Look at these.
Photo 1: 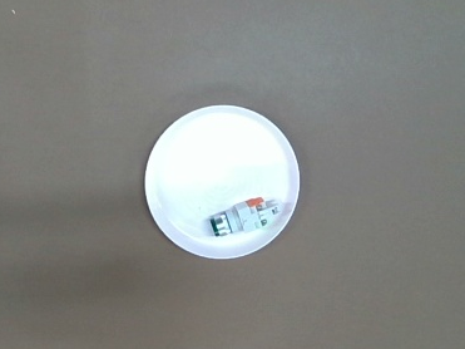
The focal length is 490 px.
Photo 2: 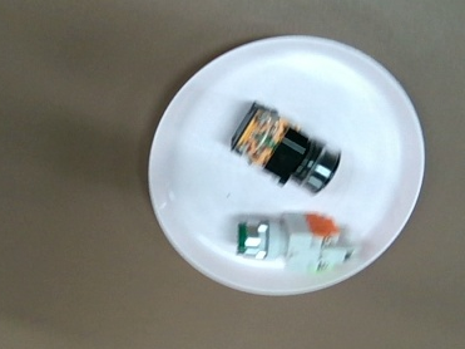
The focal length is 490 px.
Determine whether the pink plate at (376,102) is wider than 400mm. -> No
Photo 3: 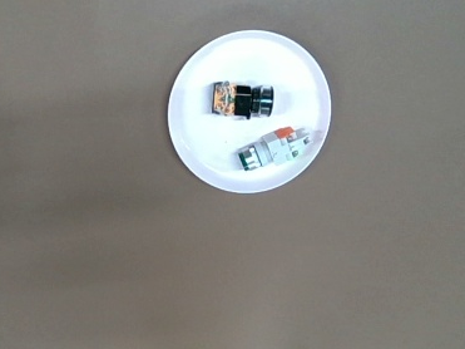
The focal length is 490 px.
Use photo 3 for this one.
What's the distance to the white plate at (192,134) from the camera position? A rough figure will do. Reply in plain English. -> The white plate at (192,134) is at a depth of 567mm.
